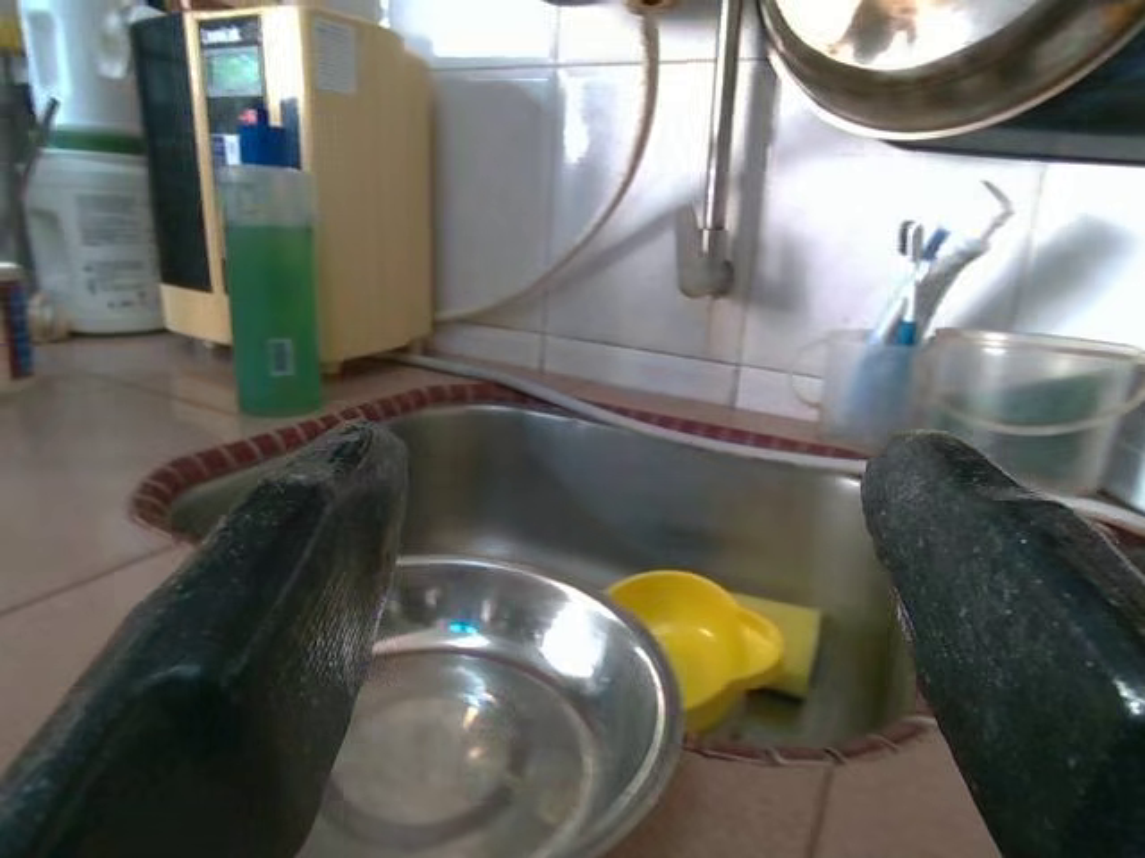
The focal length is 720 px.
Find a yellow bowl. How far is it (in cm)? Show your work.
Pixel: (721, 647)
Edge pixels: (669, 571), (741, 692)
Apparent span = sqrt((741 - 669)^2 + (692 - 571)^2) = 141 px
Real span: about 9.5 cm
Depth = focal length * real span / apparent span = 720 * 9.5 / 141 = 48.5 cm
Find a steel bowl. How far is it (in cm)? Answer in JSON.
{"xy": [514, 731], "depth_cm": 22.3}
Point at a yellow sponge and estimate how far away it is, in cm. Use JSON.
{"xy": [800, 624], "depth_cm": 52.5}
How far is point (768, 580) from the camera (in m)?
0.550
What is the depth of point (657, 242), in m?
0.632
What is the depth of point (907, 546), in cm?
8.8
